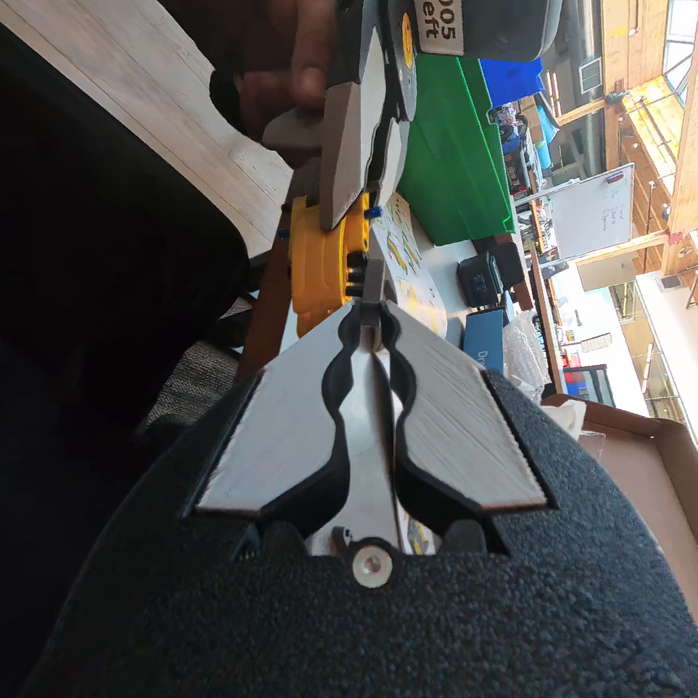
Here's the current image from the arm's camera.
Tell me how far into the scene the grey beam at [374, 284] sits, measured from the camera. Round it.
15 cm
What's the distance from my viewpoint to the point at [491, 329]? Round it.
47 cm
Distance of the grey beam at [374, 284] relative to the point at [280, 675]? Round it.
13 cm
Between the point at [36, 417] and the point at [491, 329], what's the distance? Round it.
46 cm
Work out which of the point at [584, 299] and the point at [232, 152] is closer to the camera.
The point at [232, 152]
